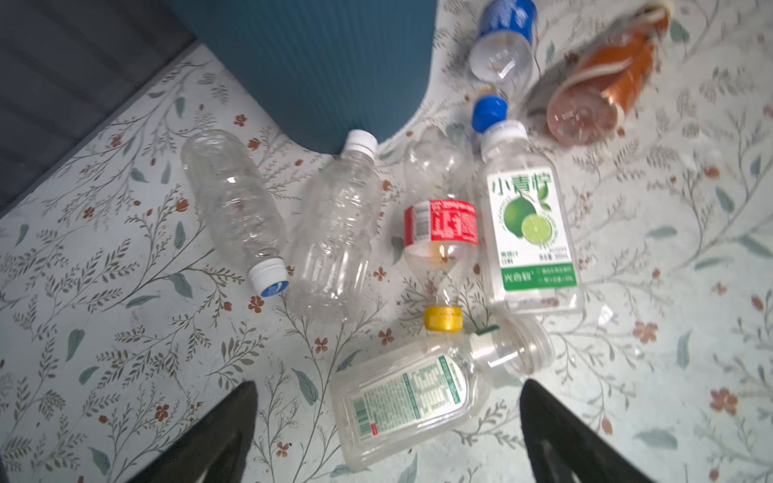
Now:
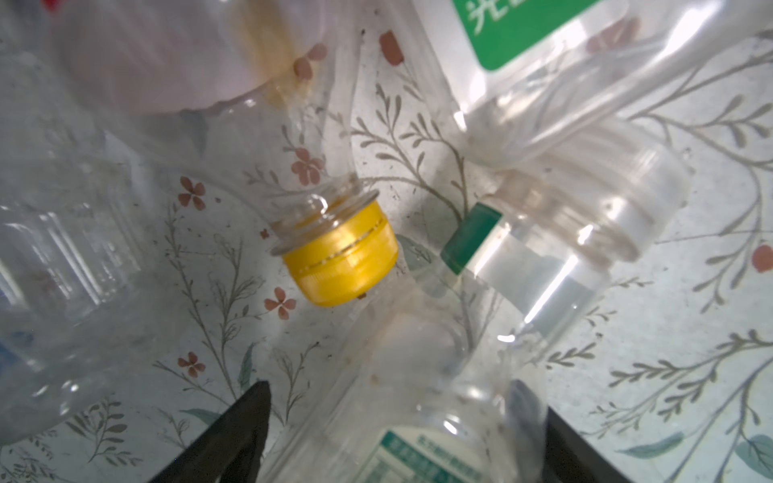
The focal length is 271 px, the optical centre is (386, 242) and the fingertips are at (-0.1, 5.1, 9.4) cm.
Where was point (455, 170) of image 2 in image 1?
[485, 316]
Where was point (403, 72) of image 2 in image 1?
[478, 277]
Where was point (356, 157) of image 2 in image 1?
[449, 294]
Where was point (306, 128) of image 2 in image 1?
[436, 276]
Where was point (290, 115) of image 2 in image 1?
[433, 269]
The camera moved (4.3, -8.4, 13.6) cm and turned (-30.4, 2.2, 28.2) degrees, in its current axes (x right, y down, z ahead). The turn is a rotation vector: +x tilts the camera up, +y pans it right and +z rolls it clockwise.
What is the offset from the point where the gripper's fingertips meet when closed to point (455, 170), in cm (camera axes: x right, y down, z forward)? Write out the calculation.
In image 1: (485, 316)
Lens distortion: small, but non-square pixels can throw off triangulation
Depth by eye ≈ 9.6 cm
Right of the camera ≈ 2.4 cm
Down from the camera ≈ -2.4 cm
From the fingertips = (right, down, depth) − fingertips = (2.4, -2.4, 9.6) − (-0.1, 5.1, 9.4) = (2.5, -7.5, 0.2) cm
Is that point where the fingertips would close? no
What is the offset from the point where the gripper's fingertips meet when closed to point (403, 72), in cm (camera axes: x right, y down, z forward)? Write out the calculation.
In image 1: (478, 277)
Lens distortion: small
Corrected for the turn = (478, 277) rotated by (30.4, -2.2, -28.2) degrees = (445, 80)
Disparity in x = 445 − 403 = 42 px
Pixels from centre = 445 − 386 = 59 px
Depth = (focal length × move right − pixels from centre × move ahead) ÷ disparity = (271 × 4.3 − 59 × 13.6) ÷ 42 = (1165.3 − 802.4) ÷ 42 = 362.9 ÷ 42 = 8.6 cm
Right of the camera ≈ 0.5 cm
Down from the camera ≈ -5.1 cm
From the fingertips = (right, down, depth) − fingertips = (0.5, -5.1, 8.6) − (-0.1, 5.1, 9.4) = (0.6, -10.2, -0.8) cm
Is that point where the fingertips would close? no
